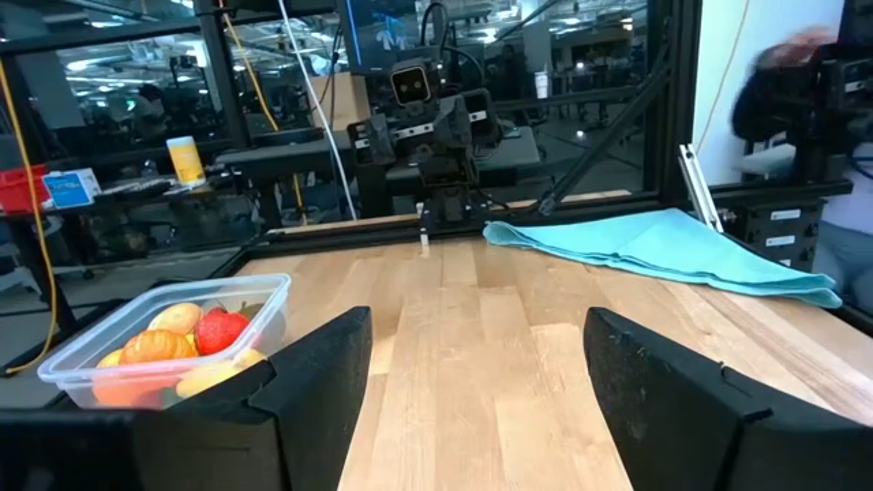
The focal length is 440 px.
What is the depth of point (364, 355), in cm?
9.9
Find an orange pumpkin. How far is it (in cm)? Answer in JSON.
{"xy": [156, 345], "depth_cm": 36.8}
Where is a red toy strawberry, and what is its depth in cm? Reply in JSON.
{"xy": [223, 325], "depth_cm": 39.7}
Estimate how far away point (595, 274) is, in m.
0.551
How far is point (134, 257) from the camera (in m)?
3.475
